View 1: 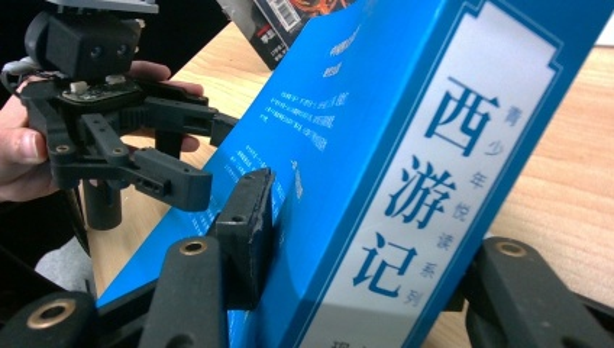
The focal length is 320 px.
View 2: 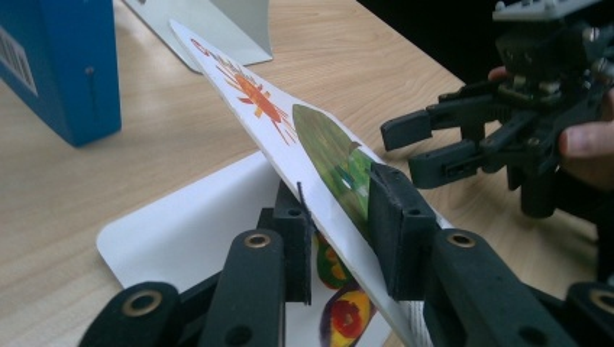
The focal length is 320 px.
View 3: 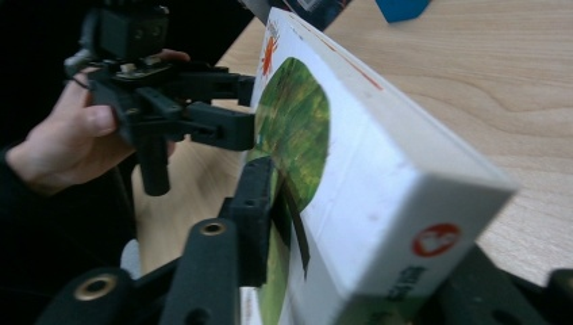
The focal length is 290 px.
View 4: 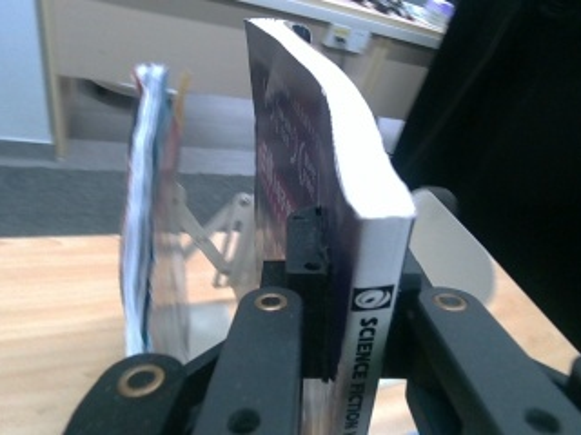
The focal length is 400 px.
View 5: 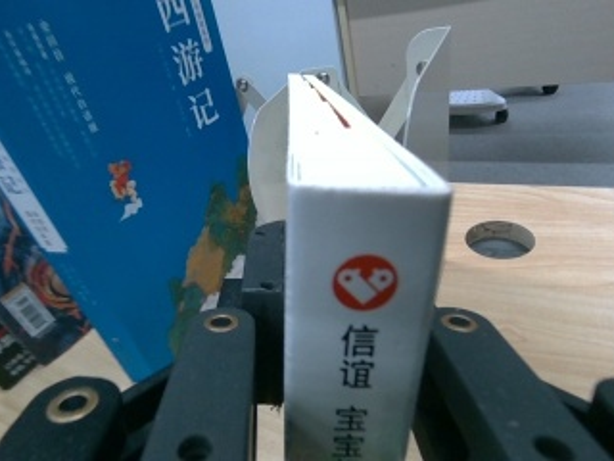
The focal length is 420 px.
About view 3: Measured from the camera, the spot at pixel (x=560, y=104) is 12.0 centimetres away.
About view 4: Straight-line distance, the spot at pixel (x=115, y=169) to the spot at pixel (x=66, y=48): 46.0 centimetres.
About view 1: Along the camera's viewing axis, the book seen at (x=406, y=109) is 5.6 centimetres out.
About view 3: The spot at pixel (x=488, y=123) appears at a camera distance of 13.6 centimetres.
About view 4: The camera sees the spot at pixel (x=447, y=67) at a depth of 141.4 centimetres.
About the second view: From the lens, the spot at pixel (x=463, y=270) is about 6.0 centimetres away.
